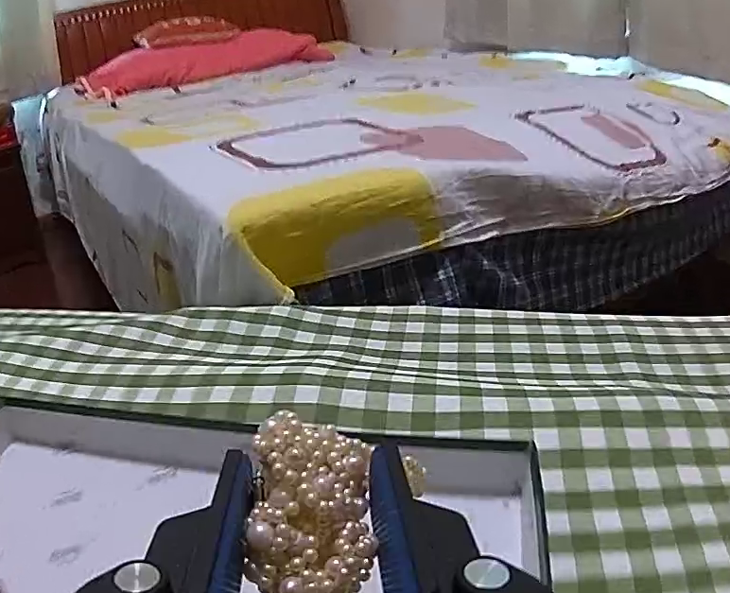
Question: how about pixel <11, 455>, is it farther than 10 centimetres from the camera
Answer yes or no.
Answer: Yes

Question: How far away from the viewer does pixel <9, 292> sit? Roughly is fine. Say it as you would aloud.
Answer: One hundred seventy-seven centimetres

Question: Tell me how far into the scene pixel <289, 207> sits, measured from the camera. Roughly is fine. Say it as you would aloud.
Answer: Fifty-three centimetres

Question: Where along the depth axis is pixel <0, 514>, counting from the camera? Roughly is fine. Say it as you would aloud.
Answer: Twenty-seven centimetres

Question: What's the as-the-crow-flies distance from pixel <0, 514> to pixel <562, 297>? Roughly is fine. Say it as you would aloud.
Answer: Seventy-two centimetres

